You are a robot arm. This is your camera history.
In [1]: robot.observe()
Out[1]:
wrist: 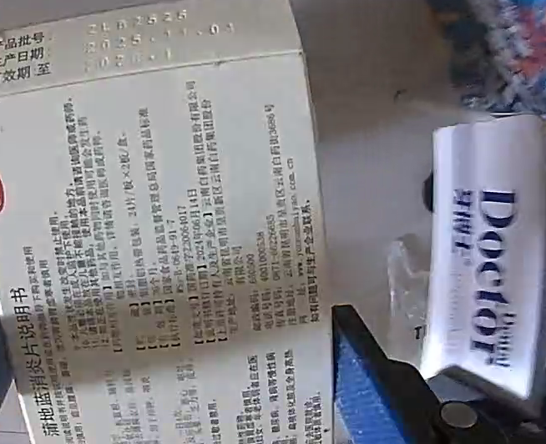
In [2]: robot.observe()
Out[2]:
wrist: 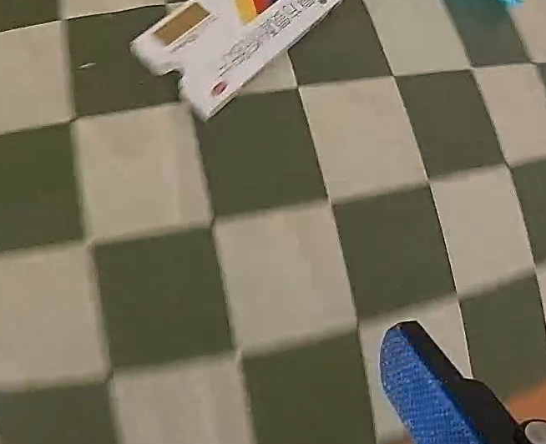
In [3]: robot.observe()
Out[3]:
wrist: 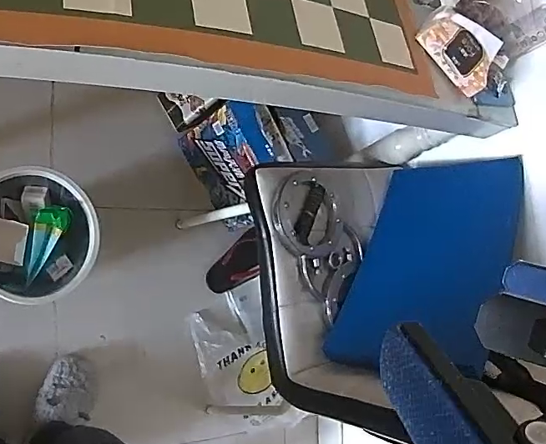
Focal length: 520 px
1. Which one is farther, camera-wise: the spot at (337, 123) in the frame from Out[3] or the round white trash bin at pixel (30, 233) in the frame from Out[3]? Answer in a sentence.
The spot at (337, 123) in the frame from Out[3] is the more distant one.
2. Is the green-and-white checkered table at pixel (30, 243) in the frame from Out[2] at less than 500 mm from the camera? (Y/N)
Y
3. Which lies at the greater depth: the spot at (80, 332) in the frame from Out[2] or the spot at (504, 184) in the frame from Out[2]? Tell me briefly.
Probably the spot at (504, 184) in the frame from Out[2].
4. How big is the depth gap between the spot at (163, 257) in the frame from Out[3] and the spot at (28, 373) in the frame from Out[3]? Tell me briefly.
248 mm behind.
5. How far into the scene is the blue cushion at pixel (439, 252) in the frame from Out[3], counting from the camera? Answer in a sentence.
Its depth is about 917 mm.
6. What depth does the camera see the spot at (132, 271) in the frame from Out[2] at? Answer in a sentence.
That's 288 mm.
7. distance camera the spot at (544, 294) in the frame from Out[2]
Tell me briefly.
Close to 344 mm.
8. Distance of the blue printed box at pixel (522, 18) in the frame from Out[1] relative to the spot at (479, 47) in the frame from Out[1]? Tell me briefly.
Just about 113 mm.
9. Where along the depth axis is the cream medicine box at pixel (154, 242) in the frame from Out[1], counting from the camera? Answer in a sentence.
The camera is 97 mm from the cream medicine box at pixel (154, 242) in the frame from Out[1].
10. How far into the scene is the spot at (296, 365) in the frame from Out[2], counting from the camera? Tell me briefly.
Approximately 295 mm.
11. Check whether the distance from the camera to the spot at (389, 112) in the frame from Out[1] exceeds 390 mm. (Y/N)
Y
